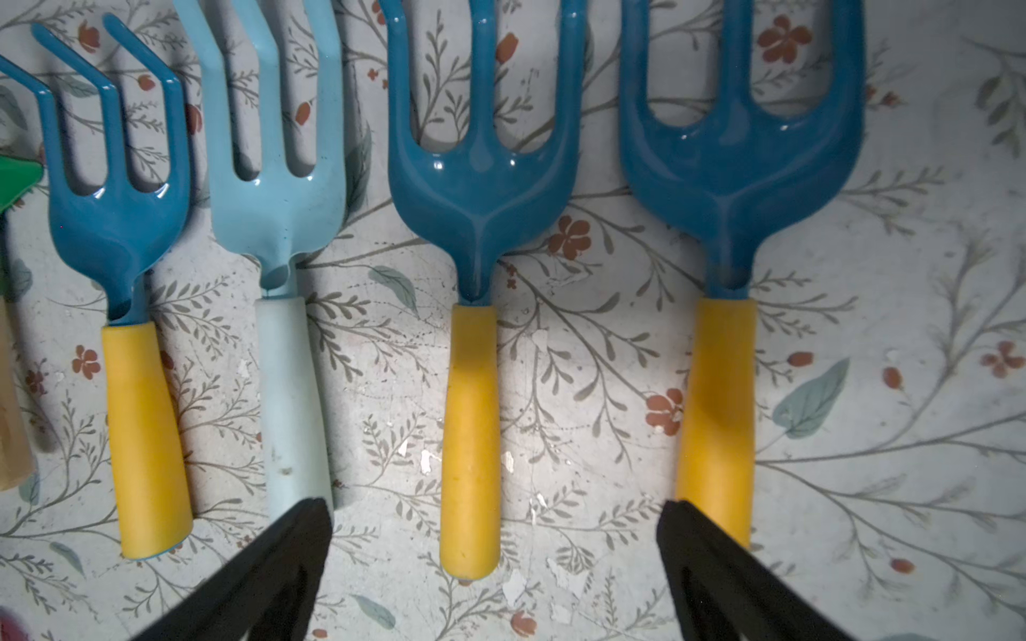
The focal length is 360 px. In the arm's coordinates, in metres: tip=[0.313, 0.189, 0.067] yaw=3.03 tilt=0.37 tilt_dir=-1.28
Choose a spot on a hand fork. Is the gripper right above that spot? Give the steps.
Hand fork: at (732, 177)
Going straight down, the gripper lands at: (522, 422)
Gap right in the image: about 0.071 m
Gap up in the image: about 0.091 m
Image right, in the arm's axes = (cos(yaw), sin(yaw)) = (cos(3.03), sin(3.03)) = (-0.994, 0.111)
Image up, in the arm's axes = (-sin(yaw), cos(yaw)) = (-0.111, -0.994)
Move = gap right * image right + gap up * image up = 0.071 * (-0.994, 0.111) + 0.091 * (-0.111, -0.994) = (-0.081, -0.083) m
Target = tip + move = (0.313, 0.189) + (-0.081, -0.083) = (0.232, 0.106) m
Distance to move = sqrt((-0.081)^2 + (-0.083)^2) = 0.116 m
Lined up (within 0.02 m)? 0.116 >= 0.02, so no
